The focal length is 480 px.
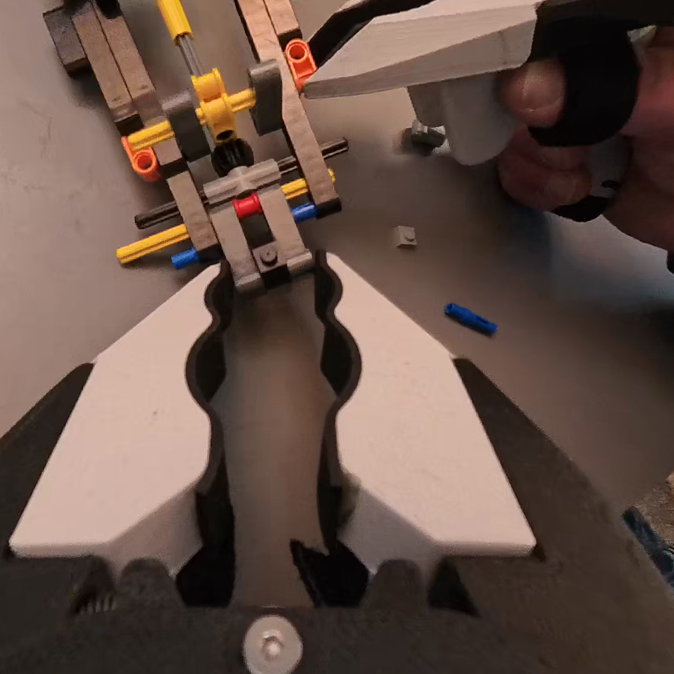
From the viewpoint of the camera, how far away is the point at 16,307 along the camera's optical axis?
0.126 m

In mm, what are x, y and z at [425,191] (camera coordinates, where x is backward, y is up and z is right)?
(-219, 65, 37)

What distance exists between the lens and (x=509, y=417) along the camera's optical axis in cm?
8.7

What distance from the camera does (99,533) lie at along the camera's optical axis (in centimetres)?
6.1

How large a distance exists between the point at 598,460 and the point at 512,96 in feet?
0.519

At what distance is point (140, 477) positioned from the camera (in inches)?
2.70

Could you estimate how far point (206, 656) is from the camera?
0.160ft

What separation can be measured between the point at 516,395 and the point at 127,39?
0.197 metres

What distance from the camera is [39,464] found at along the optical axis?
0.225 ft

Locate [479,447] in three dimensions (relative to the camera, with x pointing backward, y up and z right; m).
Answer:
(-0.080, -0.017, 0.021)

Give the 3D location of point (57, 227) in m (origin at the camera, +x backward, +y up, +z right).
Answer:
(-0.136, 0.034, -0.086)

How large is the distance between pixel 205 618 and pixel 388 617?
19 mm

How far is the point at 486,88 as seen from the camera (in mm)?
158

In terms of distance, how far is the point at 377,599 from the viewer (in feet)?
0.193

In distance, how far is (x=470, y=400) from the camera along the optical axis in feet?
0.292
